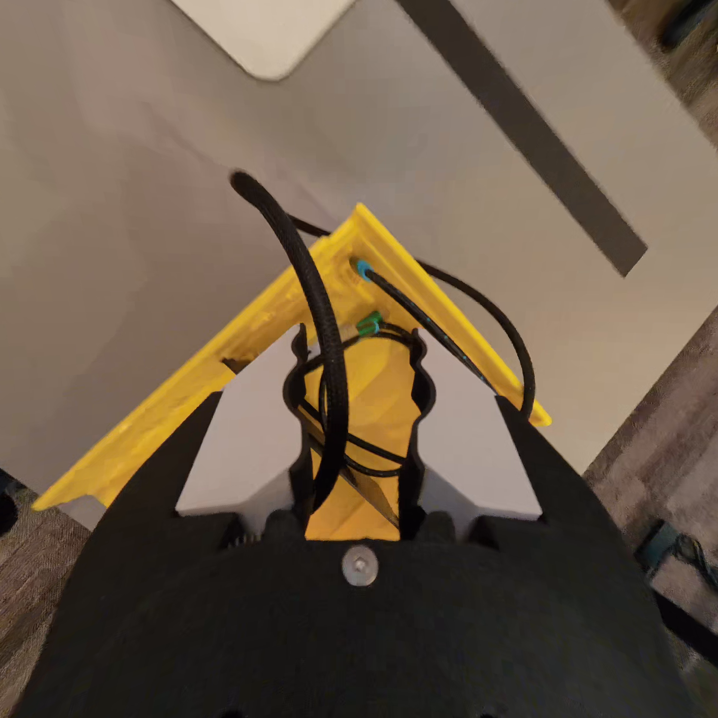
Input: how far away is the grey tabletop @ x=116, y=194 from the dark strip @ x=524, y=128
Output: roughly 412 millimetres
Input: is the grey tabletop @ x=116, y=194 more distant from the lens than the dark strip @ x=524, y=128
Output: no
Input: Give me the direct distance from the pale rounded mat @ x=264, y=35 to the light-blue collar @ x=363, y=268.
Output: roughly 253 millimetres
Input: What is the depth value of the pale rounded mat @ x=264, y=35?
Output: roughly 279 millimetres
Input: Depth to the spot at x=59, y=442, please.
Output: roughly 273 millimetres
